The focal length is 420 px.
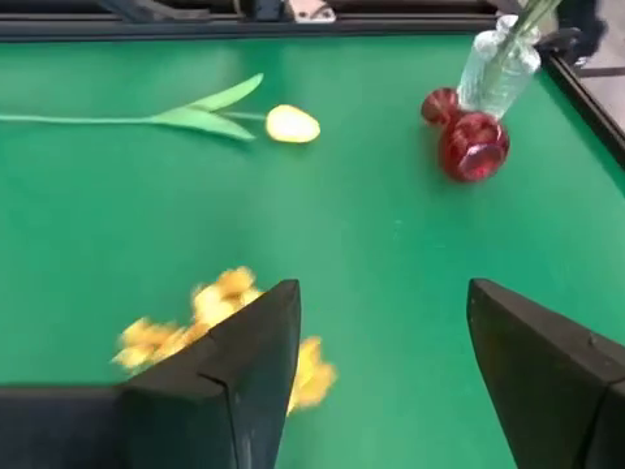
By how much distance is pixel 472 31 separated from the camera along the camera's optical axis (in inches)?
23.39

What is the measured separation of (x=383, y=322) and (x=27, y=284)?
270mm

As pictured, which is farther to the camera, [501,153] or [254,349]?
[501,153]

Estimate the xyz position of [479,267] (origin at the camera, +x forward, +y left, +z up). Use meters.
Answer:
(0.374, -0.153, -0.030)

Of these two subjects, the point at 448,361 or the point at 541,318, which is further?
the point at 448,361

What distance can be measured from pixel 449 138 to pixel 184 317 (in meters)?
0.296

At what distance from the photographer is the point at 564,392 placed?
66 mm

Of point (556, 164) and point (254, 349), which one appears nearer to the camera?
point (254, 349)

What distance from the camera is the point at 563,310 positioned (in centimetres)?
35.8

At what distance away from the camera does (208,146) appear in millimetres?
419

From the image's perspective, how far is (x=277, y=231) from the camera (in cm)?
37.3

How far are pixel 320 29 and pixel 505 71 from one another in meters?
0.238

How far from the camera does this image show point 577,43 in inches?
22.28

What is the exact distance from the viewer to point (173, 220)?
0.367 meters

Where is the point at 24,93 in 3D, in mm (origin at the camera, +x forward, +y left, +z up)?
(429, 284, 140)

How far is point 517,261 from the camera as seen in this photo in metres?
0.382

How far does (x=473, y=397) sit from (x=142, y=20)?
507 millimetres
